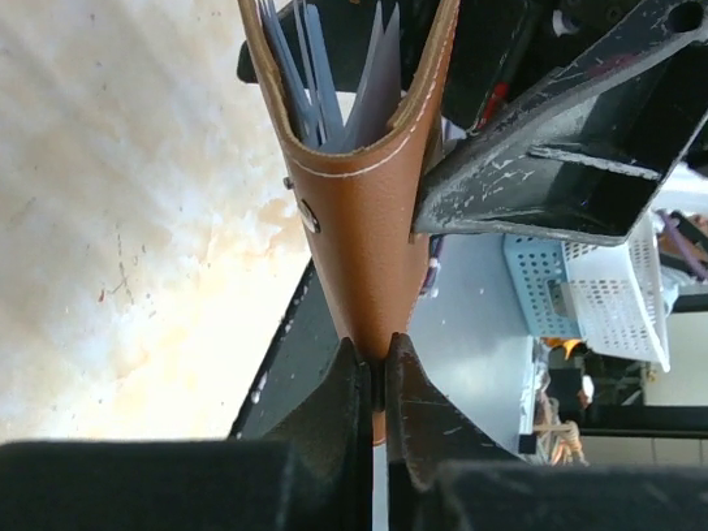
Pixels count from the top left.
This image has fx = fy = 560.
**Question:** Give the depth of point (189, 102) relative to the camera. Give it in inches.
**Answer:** 10.6 inches

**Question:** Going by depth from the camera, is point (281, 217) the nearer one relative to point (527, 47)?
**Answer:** No

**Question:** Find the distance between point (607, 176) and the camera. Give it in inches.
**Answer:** 6.7 inches

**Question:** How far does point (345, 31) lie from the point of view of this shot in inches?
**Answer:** 7.6 inches

